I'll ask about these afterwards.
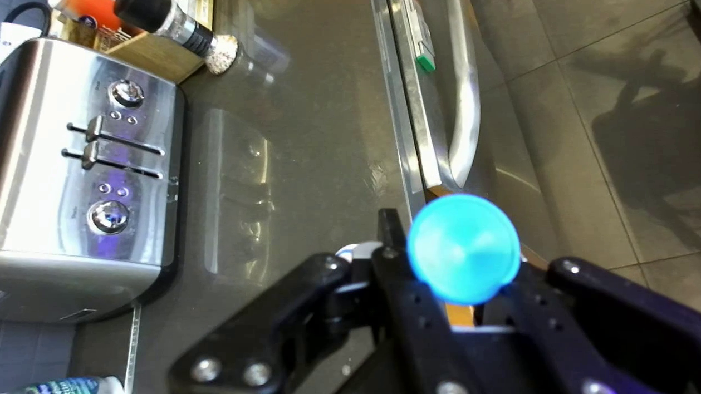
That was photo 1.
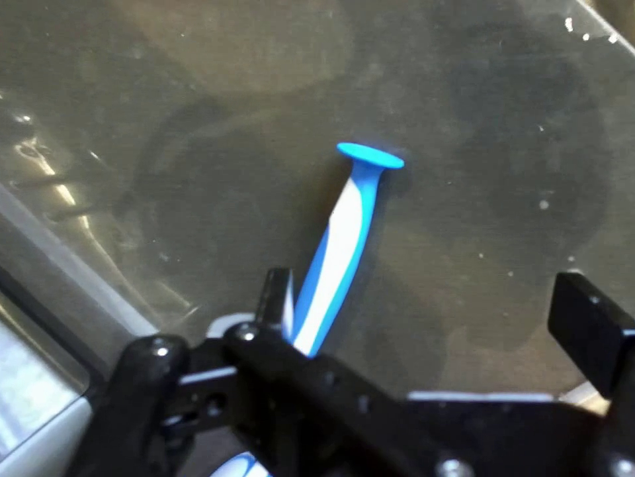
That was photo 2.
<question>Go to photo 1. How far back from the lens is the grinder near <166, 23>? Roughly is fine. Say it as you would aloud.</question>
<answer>fifty centimetres</answer>
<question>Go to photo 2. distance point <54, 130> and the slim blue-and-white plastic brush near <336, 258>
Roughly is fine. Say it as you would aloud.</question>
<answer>eighteen centimetres</answer>
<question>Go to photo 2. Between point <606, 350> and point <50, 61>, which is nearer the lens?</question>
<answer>point <606, 350></answer>
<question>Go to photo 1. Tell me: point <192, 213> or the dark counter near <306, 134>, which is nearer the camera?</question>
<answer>the dark counter near <306, 134></answer>
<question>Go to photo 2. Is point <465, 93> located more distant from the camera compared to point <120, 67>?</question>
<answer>no</answer>
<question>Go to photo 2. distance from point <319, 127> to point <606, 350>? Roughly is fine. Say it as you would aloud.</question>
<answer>fifteen centimetres</answer>
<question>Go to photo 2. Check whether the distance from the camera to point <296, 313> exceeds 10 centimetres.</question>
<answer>yes</answer>
